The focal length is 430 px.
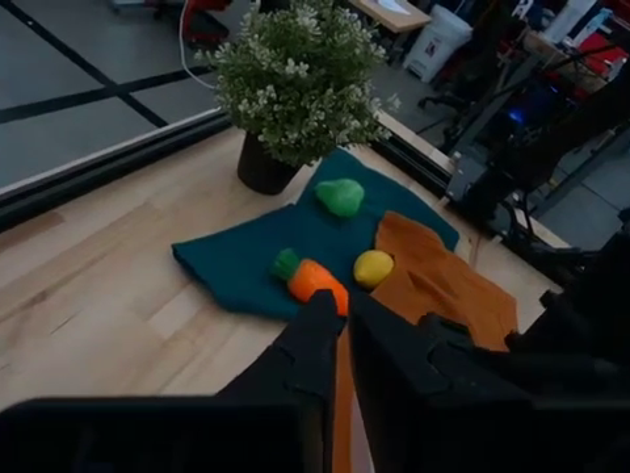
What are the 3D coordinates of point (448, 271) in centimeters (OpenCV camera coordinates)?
(16.9, 4.5, 54.5)

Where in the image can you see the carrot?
[315,280]

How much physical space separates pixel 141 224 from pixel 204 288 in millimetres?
90

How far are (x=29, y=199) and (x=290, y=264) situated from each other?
231 millimetres

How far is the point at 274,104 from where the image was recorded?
1.311 ft

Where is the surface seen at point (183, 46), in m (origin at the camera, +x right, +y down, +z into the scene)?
(-0.866, -1.243, 2.762)

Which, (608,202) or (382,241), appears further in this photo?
(608,202)

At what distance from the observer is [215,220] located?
0.450m

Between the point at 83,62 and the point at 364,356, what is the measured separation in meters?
2.546

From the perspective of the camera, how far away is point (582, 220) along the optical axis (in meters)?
3.457

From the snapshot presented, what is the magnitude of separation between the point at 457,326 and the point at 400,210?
312 mm

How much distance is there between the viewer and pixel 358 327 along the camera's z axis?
0.090 meters

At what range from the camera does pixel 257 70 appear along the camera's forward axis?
1.325 ft

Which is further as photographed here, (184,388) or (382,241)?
(382,241)

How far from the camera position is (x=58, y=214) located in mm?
366

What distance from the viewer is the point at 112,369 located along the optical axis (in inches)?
11.72

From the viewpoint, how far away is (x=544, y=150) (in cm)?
58.8

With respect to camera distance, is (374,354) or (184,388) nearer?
(374,354)

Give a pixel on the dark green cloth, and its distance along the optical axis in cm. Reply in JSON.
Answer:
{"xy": [242, 263], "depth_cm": 41.2}
